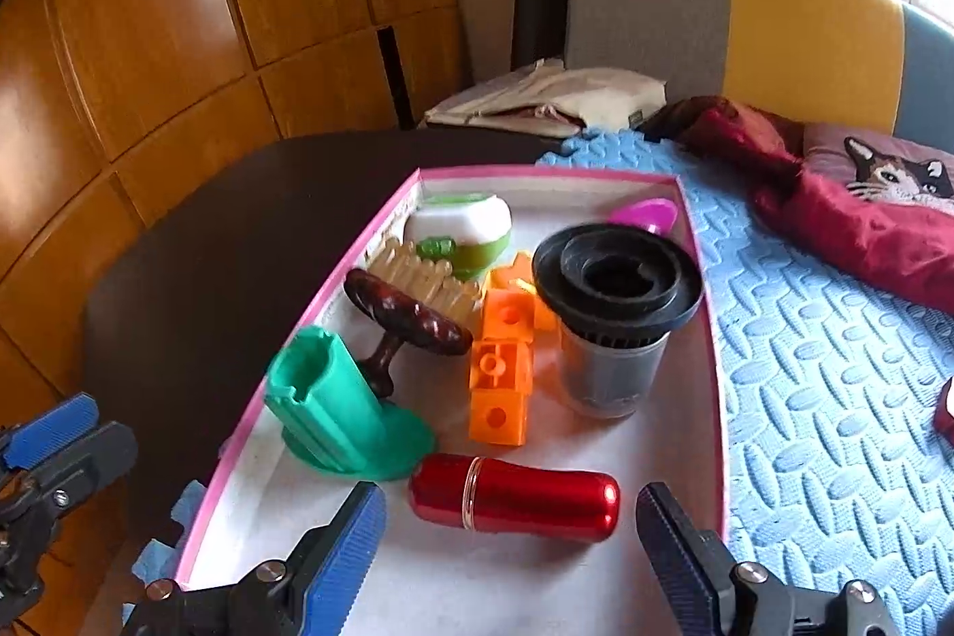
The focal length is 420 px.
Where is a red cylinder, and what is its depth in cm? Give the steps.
Pixel: (513, 496)
Edges: (509, 533), (518, 464)
Size in pixels = sqrt((518 - 509)^2 + (533 - 464)^2) = 70 px
True size ≈ 2.3 cm
Depth = focal length * true size / size in pixels = 420 * 2.3 / 70 = 13.8 cm
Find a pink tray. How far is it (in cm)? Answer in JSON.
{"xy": [716, 443], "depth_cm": 13.1}
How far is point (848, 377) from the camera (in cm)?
17.1
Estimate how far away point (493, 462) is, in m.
0.138
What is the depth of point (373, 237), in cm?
24.1
